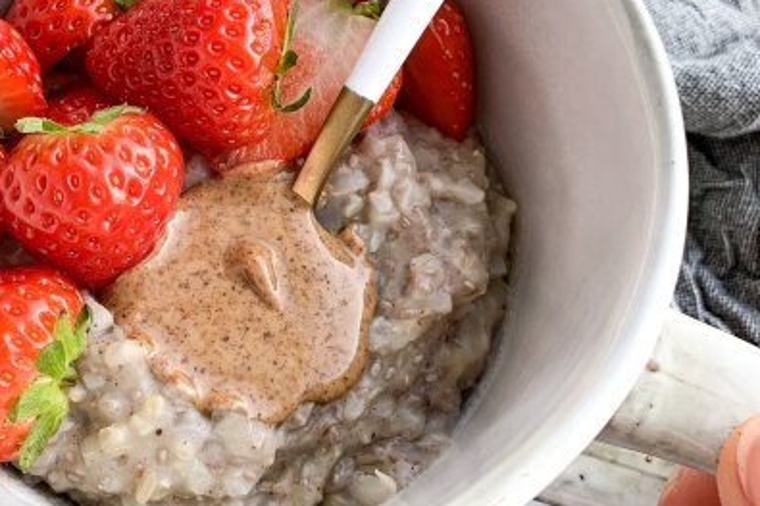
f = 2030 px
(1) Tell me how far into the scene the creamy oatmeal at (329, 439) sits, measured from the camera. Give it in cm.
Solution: 33.5 centimeters
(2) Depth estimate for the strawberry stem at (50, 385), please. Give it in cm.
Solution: 31.6 centimeters
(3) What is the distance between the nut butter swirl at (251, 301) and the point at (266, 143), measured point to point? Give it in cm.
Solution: 2.9 centimeters
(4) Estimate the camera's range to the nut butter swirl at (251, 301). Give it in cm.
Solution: 33.4 centimeters
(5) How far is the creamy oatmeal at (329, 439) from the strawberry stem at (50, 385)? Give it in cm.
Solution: 5.0 centimeters
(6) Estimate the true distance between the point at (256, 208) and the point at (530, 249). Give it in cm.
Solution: 5.0 centimeters
